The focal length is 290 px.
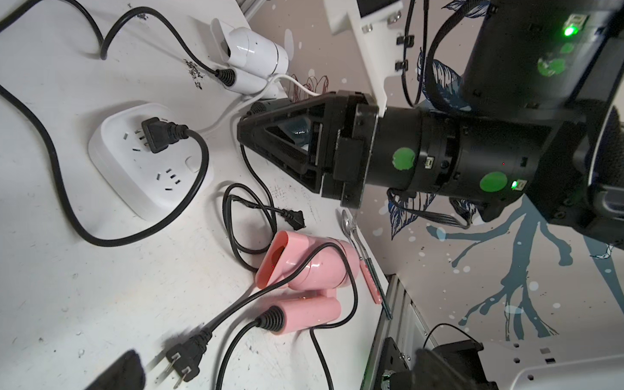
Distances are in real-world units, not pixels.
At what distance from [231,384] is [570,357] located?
1.179 feet

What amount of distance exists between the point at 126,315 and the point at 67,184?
0.351ft

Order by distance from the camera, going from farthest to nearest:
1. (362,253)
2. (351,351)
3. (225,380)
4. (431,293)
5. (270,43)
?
(431,293), (362,253), (270,43), (351,351), (225,380)

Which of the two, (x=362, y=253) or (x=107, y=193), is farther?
(x=362, y=253)

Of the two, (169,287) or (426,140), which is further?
(169,287)

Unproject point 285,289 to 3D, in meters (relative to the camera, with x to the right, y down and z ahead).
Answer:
(-0.035, 0.110, 0.358)

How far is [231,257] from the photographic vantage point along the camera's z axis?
1.043ft

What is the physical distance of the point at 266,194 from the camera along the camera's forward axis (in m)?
0.428

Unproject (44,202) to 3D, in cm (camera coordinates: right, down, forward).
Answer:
(-19.5, 0.5, 18.8)

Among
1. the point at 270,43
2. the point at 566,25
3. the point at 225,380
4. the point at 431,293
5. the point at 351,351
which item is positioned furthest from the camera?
the point at 431,293

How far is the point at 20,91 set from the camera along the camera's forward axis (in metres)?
0.203

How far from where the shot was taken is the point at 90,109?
0.811 ft

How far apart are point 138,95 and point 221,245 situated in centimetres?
18.2

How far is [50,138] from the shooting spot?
0.675 feet

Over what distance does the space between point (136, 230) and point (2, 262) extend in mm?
91

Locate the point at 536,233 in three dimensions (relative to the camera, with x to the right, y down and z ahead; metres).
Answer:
(0.418, 0.069, 0.606)

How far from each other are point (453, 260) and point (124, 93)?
0.681m

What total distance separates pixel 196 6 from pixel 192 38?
97mm

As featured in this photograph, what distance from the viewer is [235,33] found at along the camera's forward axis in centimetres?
45.6

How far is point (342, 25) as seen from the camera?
195mm

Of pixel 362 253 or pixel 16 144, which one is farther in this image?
pixel 362 253

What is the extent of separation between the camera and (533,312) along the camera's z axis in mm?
648

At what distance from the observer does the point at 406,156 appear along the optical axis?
8.16 inches
